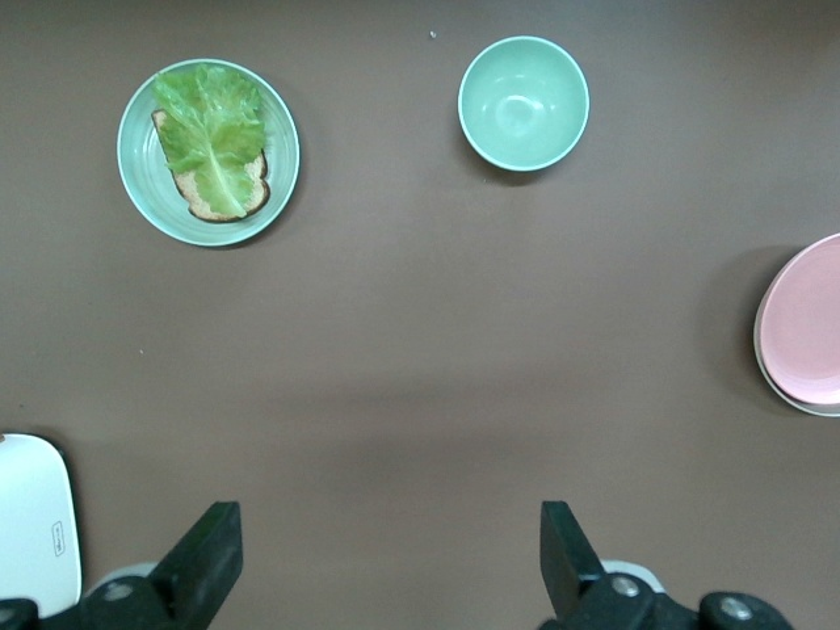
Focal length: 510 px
The green bowl — depth?
22.0 inches
Based on this photo, what's the distance between the beige plate @ <764, 372> and the pink plate @ <807, 322>?
3.1 inches
In the real world, how wide is the green bowl?
5.4 inches
What's the z-distance of the pink plate @ <807, 322> from the camera?
22.6 inches
